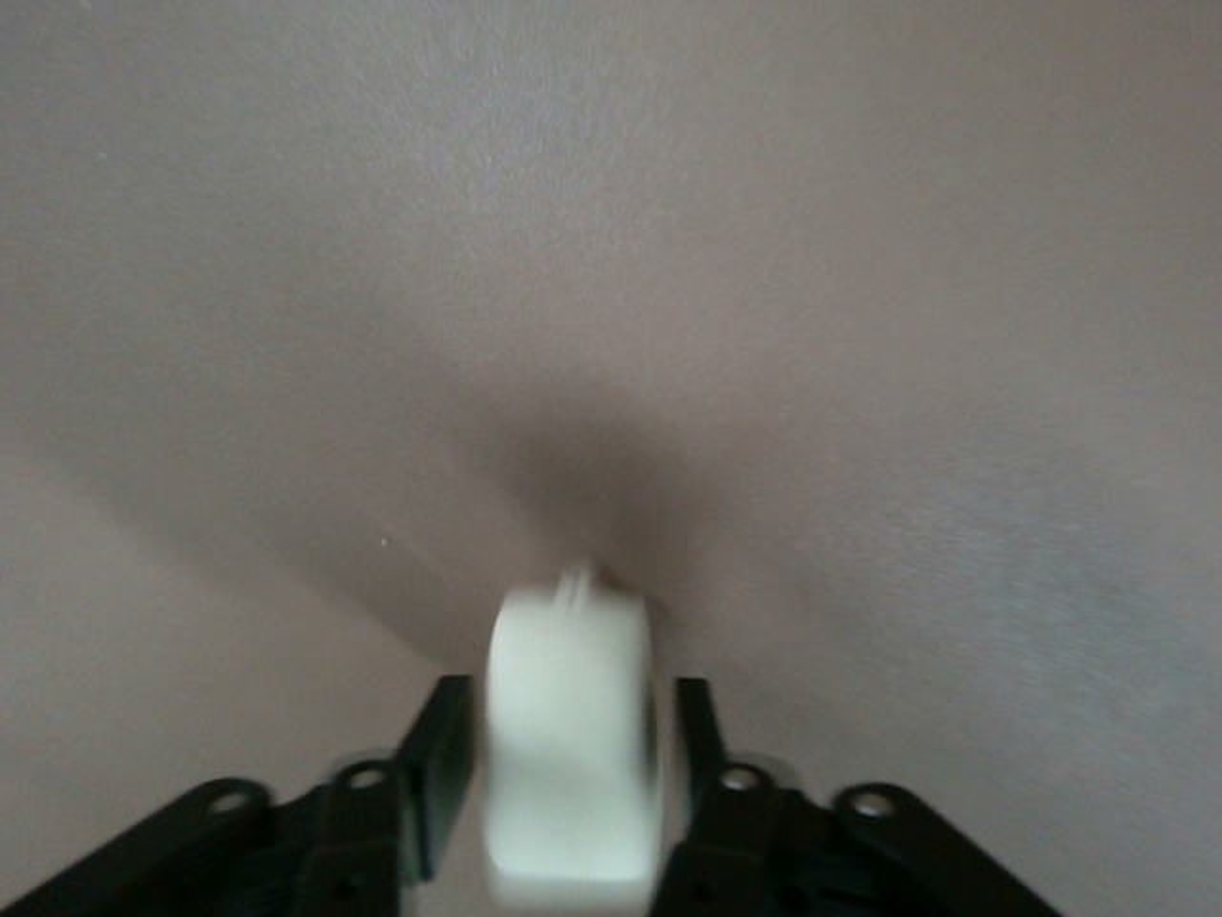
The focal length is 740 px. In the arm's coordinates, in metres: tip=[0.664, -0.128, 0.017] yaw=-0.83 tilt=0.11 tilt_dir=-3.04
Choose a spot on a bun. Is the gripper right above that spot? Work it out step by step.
Bun: at (568, 688)
Spot straight below the gripper: (570, 746)
Gap right in the picture ≈ 0.002 m
Gap up in the picture ≈ 0.023 m
Picture right, in the arm's axes = (cos(yaw), sin(yaw)) = (cos(-0.83), sin(-0.83)) = (0.675, -0.738)
Picture up, in the arm's axes = (-sin(yaw), cos(yaw)) = (0.738, 0.675)
Move = gap right × picture right + gap up × picture up = 0.002 × (0.675, -0.738) + 0.023 × (0.738, 0.675) = (0.018, 0.014) m
Goal = tip + move = (0.664, -0.128) + (0.018, 0.014) = (0.682, -0.114) m
Distance to move = √(0.018² + 0.014²) = 0.023 m
Lined up (within 0.02 m)? 0.023 ≥ 0.02, so no
